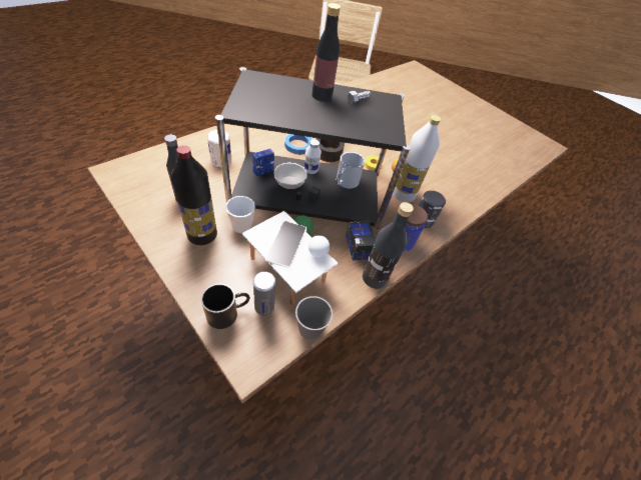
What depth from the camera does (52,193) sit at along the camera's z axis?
218.4cm

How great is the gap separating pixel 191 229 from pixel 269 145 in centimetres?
53.4

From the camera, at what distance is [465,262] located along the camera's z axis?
7.353ft

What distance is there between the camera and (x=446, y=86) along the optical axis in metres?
1.845

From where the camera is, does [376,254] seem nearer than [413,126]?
Yes

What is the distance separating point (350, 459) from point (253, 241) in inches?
44.00

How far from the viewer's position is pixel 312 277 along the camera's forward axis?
89.3 cm

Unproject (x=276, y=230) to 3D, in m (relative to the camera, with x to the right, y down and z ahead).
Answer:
(-0.120, -0.026, 0.974)

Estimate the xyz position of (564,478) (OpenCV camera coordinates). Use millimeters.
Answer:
(1065, 1044, 1547)

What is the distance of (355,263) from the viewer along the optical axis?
1.065 metres

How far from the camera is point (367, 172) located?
1310mm

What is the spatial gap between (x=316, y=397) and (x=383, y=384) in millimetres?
327

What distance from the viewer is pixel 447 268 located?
2.194m

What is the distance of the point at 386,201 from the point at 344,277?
0.261 m

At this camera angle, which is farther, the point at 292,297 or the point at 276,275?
the point at 276,275

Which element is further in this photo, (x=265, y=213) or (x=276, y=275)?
(x=265, y=213)

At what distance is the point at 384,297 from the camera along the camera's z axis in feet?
6.590

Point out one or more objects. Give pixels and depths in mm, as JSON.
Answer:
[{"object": "box", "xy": [262, 162], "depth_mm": 1194}, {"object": "bottle", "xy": [387, 249], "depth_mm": 878}, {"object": "mug", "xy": [349, 173], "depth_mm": 1192}]
